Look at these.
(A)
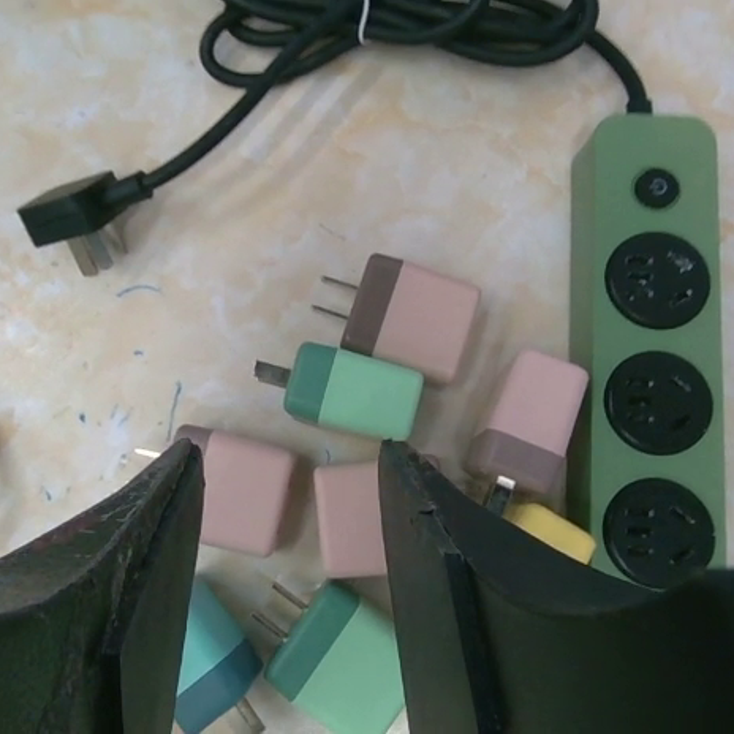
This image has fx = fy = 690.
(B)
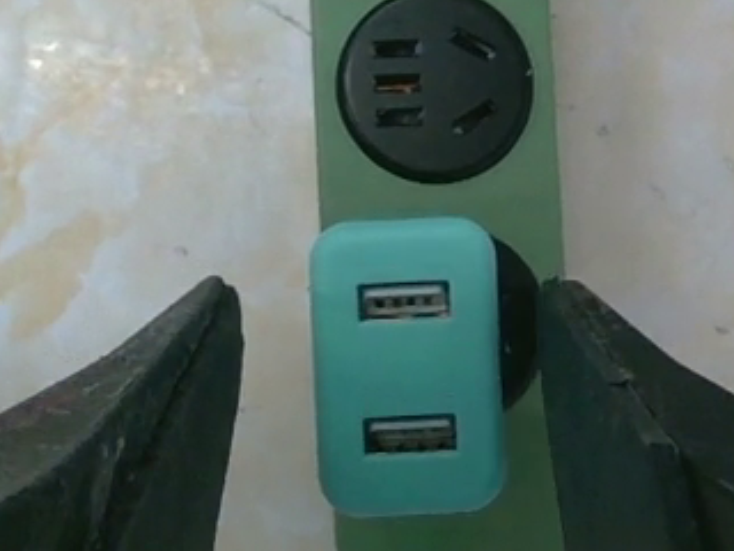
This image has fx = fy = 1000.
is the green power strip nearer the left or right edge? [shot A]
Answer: Right
